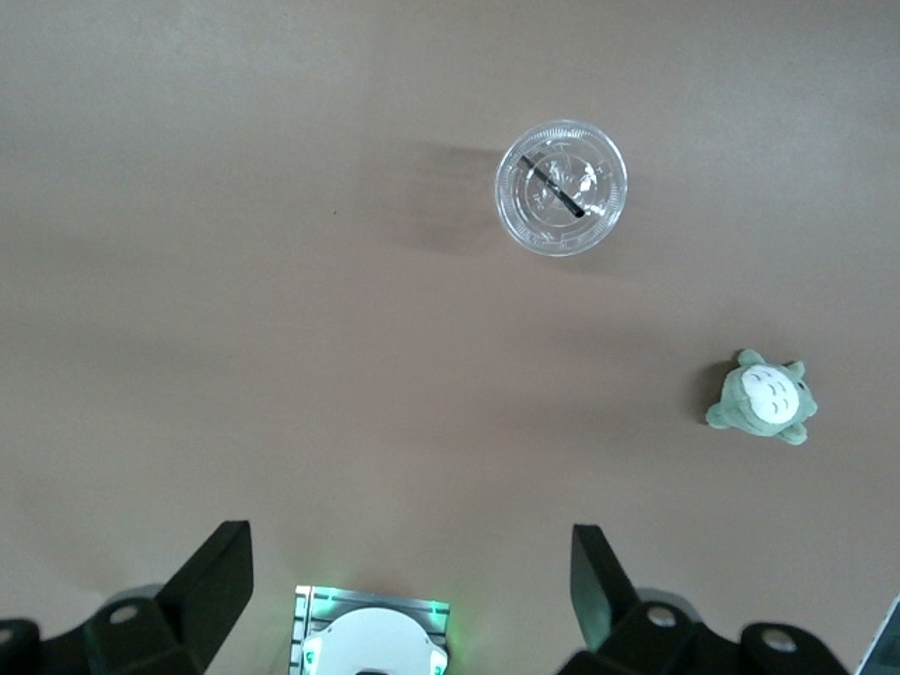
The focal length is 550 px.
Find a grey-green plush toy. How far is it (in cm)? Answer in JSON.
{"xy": [767, 400], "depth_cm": 54.4}
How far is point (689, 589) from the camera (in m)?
0.698
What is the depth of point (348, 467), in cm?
63.2
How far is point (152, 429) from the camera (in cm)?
61.1
